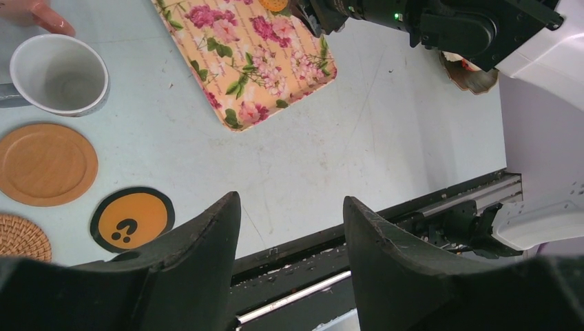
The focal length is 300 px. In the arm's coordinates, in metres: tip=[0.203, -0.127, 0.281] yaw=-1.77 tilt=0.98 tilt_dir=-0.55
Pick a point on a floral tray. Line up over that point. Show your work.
Floral tray: pixel (260, 62)
Spot straight below the gripper: (197, 181)
Offset right in the image ≈ 0.086 m
Offset up in the image ≈ 0.172 m
Image right, in the arm's axes = (cos(yaw), sin(yaw)) = (cos(-1.77), sin(-1.77)) = (-0.198, -0.980)
Image up, in the arm's axes = (-sin(yaw), cos(yaw)) = (0.980, -0.198)
Move = offset right × image right + offset up × image up = 0.086 × (-0.198, -0.980) + 0.172 × (0.980, -0.198) = (0.152, -0.118) m
Target = tip + move = (0.203, -0.127) + (0.152, -0.118) = (0.355, -0.245) m
Length of the move = √(0.152² + (-0.118)²) = 0.192 m
Lined up already (within 0.02 m)? 0.192 ≥ 0.02, so no
